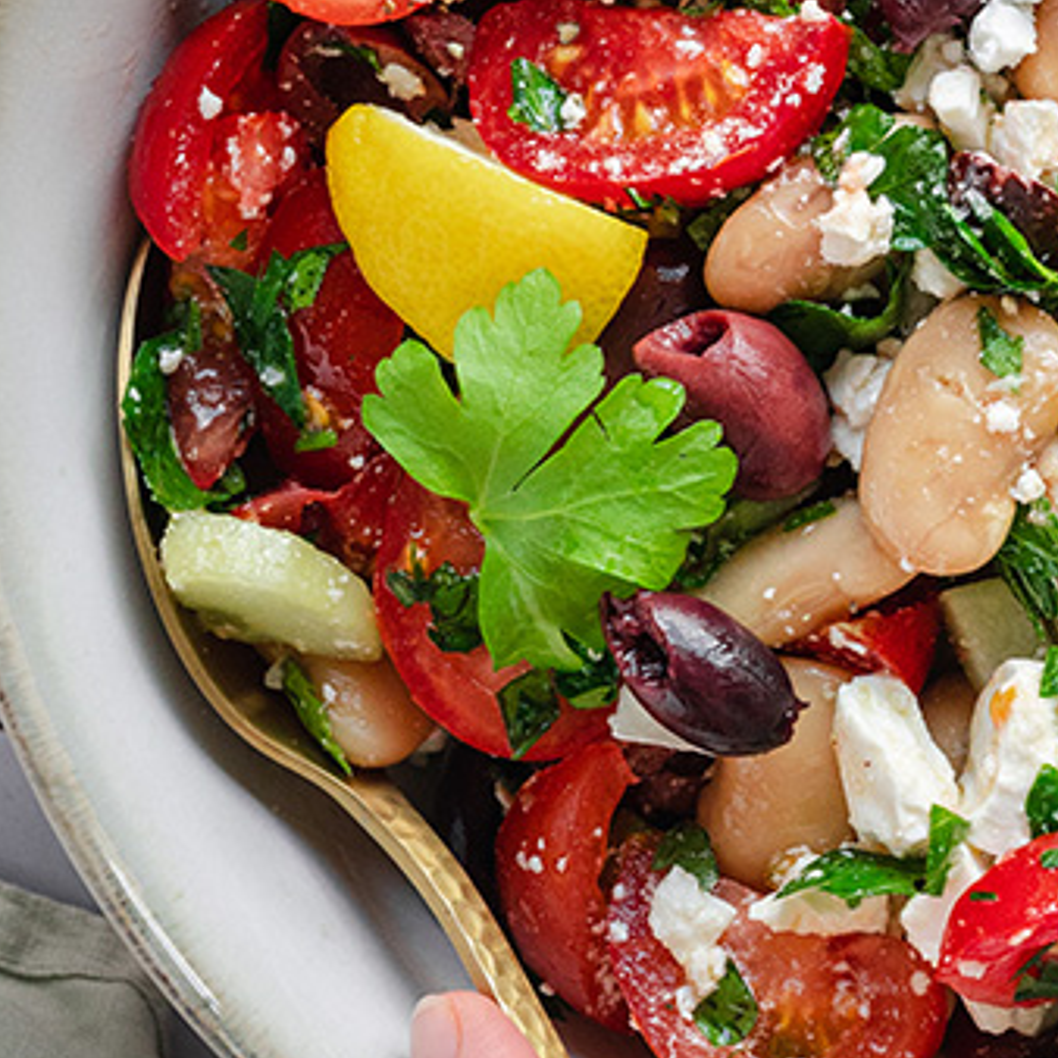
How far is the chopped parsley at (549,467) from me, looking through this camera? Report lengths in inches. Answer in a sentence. From the viewpoint of this photo, the chopped parsley at (549,467) is 14.9 in away.
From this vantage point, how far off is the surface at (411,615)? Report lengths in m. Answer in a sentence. The estimated depth of the surface at (411,615) from the camera is 0.399 m.
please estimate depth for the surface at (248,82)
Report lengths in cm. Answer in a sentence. From the viewpoint of this photo, the surface at (248,82) is 40.8 cm away.
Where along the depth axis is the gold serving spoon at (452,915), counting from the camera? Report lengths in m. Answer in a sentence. The camera is separated from the gold serving spoon at (452,915) by 0.404 m.
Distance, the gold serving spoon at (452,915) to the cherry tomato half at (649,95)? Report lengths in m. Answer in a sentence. In the real scene, the gold serving spoon at (452,915) and the cherry tomato half at (649,95) are separated by 0.088 m, point to point.
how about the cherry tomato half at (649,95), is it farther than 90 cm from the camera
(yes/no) no
